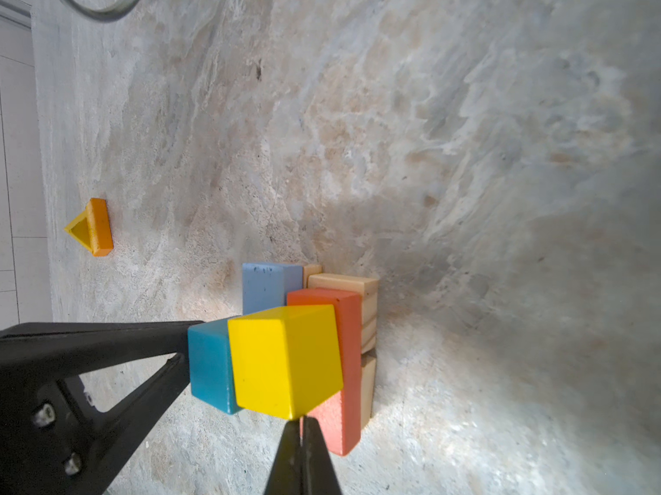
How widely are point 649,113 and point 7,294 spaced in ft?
2.734

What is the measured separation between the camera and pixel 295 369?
0.296ft

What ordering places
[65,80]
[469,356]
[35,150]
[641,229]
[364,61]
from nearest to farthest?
[641,229], [469,356], [364,61], [65,80], [35,150]

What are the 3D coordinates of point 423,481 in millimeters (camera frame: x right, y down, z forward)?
(40, 94, 124)

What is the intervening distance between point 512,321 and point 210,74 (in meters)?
0.220

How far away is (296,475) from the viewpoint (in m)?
0.064

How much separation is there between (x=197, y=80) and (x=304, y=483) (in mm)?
237

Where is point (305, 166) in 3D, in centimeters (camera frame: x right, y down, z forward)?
(-1.5, -3.9, 15.7)

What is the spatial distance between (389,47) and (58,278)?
24.66 inches

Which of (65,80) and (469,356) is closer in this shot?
(469,356)

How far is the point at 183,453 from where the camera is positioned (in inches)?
9.43

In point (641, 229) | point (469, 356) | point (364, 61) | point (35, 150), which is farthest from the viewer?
point (35, 150)

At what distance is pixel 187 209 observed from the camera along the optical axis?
0.736 feet

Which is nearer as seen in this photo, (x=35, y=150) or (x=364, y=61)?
(x=364, y=61)

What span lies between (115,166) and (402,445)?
35.7 centimetres

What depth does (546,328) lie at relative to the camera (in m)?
0.103

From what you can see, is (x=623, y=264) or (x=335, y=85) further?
(x=335, y=85)

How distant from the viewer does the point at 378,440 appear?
0.444 ft

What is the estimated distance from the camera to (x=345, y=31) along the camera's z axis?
0.143m

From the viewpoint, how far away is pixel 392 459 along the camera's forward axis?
0.432ft

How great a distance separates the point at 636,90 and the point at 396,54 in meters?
0.076

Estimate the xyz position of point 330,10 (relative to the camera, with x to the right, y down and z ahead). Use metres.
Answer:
(-0.001, -0.104, 0.147)

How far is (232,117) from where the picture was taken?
19.0 centimetres
